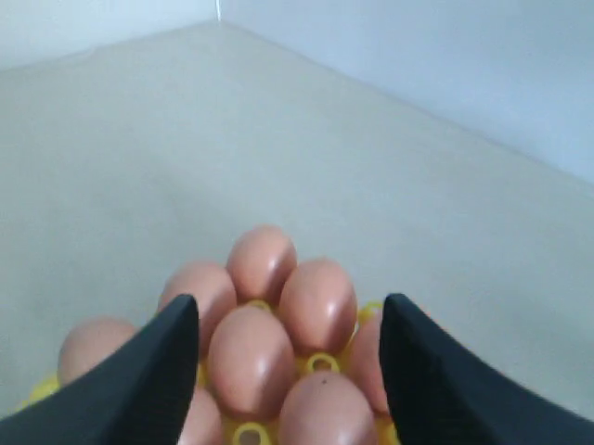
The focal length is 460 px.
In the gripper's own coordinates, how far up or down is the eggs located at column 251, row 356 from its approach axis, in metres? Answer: down by 0.064 metres
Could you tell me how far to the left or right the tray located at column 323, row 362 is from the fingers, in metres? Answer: right by 0.015 metres
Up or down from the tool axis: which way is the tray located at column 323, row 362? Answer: down
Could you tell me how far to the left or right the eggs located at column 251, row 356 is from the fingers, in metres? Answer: left by 0.018 metres
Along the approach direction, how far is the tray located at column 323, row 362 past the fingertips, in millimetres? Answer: 83 millimetres
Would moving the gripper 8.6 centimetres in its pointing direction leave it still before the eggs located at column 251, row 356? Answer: no
